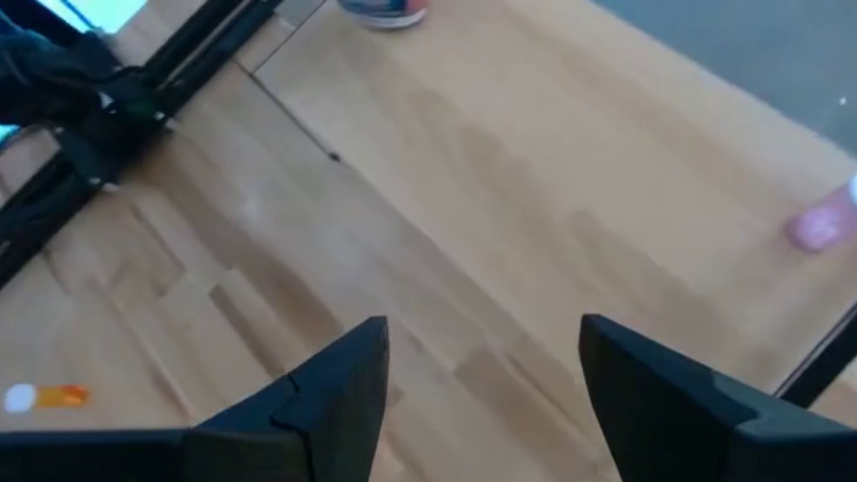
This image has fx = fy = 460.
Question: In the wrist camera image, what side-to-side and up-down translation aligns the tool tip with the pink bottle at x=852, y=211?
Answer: It needs 16.7 centimeters to the right and 0.4 centimeters up.

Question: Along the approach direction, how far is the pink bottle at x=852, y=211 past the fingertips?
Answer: It's 9.8 centimeters.

